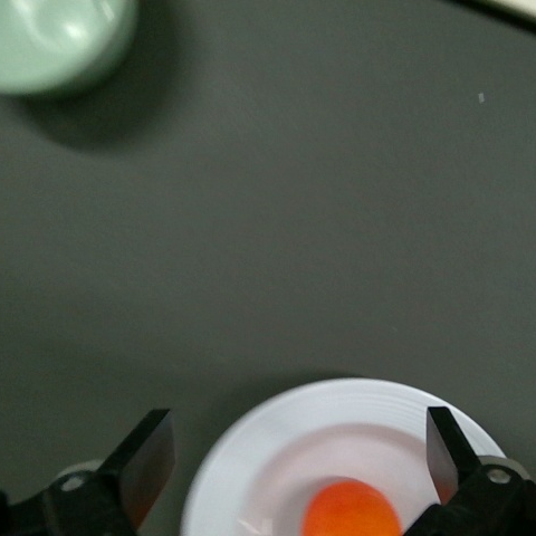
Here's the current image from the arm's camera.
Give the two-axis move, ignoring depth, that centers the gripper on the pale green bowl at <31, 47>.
186 mm left, then 199 mm up

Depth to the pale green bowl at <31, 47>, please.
282 mm

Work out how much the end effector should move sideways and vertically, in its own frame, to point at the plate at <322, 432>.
5 mm right, then 48 mm down

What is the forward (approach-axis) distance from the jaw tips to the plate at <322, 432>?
104 mm

